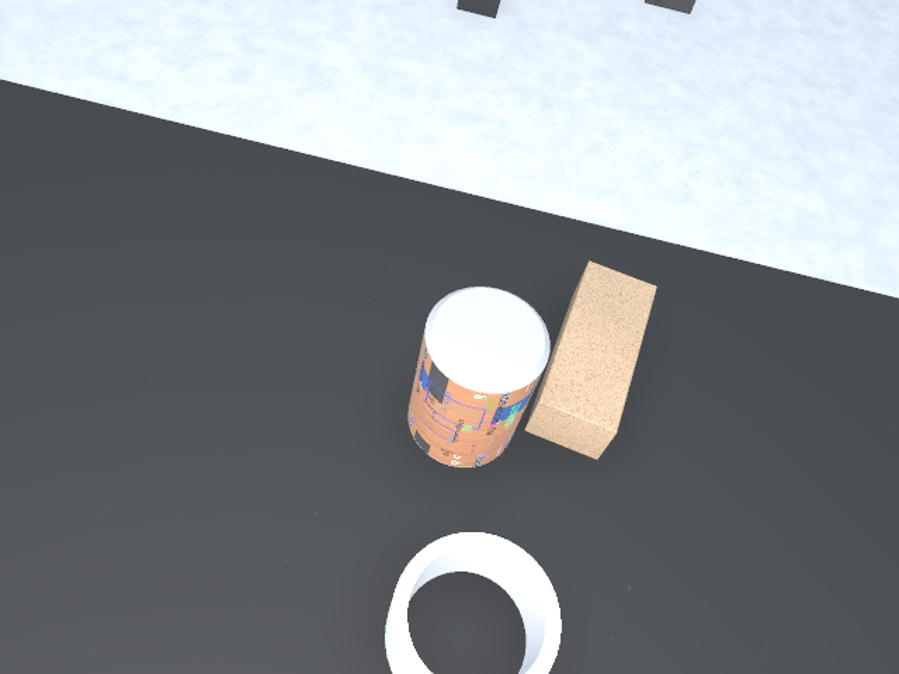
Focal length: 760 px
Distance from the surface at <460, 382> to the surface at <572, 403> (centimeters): 10.9
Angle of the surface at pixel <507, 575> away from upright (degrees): 0
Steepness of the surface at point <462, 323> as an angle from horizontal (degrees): 0
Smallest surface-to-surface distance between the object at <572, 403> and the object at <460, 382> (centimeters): 0.9
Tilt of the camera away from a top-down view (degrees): 34
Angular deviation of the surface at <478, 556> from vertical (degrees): 0
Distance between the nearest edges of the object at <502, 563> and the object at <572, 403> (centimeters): 9.8
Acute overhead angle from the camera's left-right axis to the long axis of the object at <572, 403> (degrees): 69
